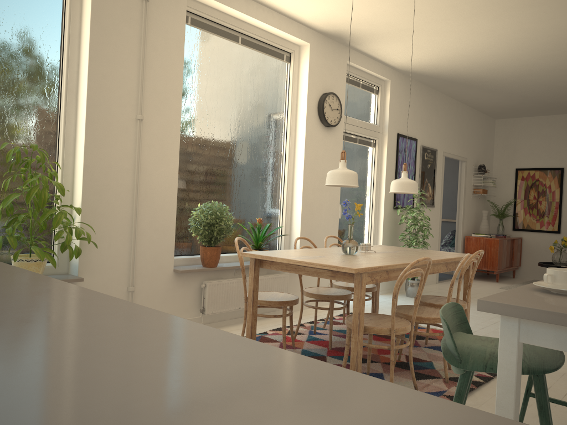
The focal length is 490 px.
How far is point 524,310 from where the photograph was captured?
115cm

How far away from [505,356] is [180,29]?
135 inches

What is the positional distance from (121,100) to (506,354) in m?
3.04

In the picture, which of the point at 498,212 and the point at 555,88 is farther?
the point at 498,212

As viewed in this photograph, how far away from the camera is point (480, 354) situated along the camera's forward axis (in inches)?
59.8

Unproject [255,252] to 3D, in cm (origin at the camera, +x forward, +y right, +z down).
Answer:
(321, -18, 29)

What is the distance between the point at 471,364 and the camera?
58.3 inches

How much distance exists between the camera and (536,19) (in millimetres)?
4493

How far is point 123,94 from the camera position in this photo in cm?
350

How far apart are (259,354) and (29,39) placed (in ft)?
11.1

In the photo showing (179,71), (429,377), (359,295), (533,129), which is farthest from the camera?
(533,129)

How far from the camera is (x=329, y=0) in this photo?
431 centimetres

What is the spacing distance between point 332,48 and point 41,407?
5.38 m

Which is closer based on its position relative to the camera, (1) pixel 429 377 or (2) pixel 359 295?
(2) pixel 359 295

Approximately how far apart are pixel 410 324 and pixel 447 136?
541cm

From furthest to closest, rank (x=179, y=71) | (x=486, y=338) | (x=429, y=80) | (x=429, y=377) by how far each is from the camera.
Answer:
(x=429, y=80), (x=179, y=71), (x=429, y=377), (x=486, y=338)

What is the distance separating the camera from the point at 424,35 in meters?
5.04

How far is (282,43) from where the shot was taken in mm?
4921

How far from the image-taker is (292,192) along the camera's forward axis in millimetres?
5129

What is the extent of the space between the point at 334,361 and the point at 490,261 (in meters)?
5.43

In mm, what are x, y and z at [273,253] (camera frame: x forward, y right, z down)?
(3199, -67, 292)

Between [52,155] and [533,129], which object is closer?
[52,155]

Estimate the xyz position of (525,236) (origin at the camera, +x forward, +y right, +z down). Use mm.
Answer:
(8814, 4338, 497)
